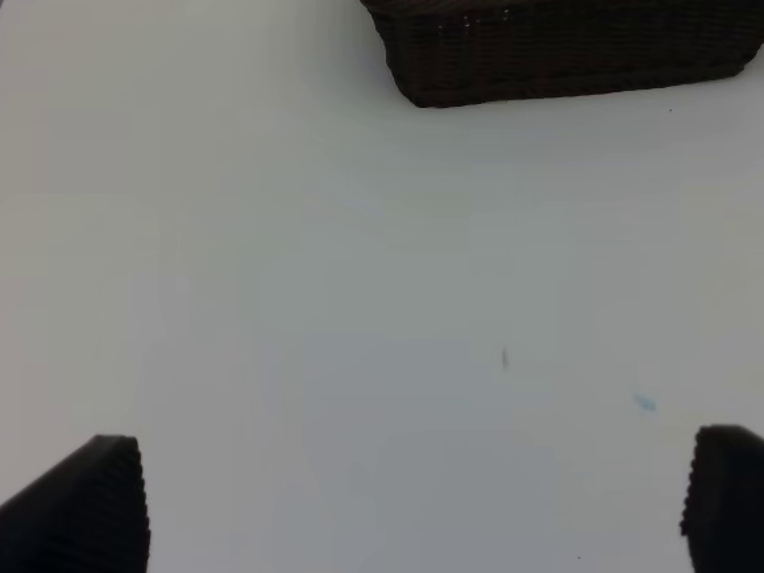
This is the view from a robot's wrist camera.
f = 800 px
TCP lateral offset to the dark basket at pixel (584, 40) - 11 centimetres right
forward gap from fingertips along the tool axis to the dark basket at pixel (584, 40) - 38 centimetres
